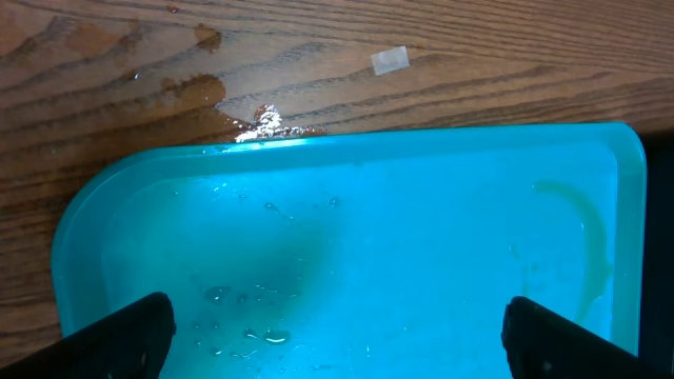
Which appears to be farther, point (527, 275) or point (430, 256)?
point (527, 275)

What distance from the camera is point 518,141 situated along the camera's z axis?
0.24 meters

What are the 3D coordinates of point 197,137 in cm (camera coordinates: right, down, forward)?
(-6.9, -2.6, 16.8)

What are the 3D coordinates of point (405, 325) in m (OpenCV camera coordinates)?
(0.044, 0.088, 0.223)

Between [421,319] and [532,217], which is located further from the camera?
[532,217]

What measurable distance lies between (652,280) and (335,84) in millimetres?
319

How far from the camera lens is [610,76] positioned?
0.29 meters

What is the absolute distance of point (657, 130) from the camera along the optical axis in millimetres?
321

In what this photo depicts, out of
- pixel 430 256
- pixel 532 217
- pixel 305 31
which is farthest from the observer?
pixel 532 217

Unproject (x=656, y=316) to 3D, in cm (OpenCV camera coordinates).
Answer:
(27.5, 10.9, 29.3)

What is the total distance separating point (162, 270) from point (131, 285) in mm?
15

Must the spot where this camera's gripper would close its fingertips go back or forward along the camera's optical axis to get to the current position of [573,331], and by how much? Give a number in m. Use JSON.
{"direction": "back", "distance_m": 0.024}

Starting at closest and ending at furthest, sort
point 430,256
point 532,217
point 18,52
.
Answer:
1. point 18,52
2. point 430,256
3. point 532,217

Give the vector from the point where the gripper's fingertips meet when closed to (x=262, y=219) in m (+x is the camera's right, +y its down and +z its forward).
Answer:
(-0.039, -0.018, 0.086)

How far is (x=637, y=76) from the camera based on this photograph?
11.85 inches

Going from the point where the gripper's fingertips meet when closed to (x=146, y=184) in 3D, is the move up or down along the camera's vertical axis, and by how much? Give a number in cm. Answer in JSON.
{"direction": "up", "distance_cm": 3.6}

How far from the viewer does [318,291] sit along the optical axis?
0.20 metres

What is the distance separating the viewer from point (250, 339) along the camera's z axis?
0.18m

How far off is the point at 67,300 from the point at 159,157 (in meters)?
0.07

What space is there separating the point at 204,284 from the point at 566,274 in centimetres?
28.0

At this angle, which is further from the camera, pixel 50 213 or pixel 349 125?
pixel 349 125

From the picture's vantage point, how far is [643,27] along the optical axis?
297 mm

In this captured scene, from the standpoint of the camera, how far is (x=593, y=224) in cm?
28.9

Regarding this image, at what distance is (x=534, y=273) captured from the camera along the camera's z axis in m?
0.27

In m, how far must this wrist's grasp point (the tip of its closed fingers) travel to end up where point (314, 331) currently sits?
0.12

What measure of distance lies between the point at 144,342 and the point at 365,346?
0.517 ft

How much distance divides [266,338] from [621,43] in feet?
1.19
